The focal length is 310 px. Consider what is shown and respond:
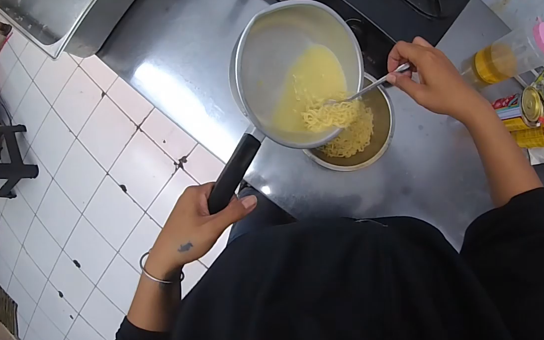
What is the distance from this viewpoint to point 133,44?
58.9cm

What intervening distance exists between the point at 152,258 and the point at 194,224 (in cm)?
6.6

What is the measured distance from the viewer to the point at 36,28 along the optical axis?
569 mm

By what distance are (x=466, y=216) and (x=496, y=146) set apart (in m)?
0.34

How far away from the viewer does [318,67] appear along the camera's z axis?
425mm

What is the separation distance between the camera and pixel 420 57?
323mm

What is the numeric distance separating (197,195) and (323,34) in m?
0.29

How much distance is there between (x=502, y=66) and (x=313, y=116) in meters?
0.46

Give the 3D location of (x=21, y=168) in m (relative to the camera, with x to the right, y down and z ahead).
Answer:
(-1.587, 0.003, 1.438)

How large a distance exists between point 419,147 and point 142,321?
0.56 m

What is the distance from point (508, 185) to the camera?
0.29 meters

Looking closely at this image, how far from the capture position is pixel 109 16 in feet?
1.67

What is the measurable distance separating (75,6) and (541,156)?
123.6 cm

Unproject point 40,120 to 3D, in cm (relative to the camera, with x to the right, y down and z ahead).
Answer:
(-147.5, -30.0, 150.2)

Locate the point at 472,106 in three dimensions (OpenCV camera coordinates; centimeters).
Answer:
(23.9, -7.6, 30.3)

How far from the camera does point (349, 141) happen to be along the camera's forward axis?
52.5 centimetres

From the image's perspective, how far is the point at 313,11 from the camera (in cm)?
40.5

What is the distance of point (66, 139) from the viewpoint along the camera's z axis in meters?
1.49
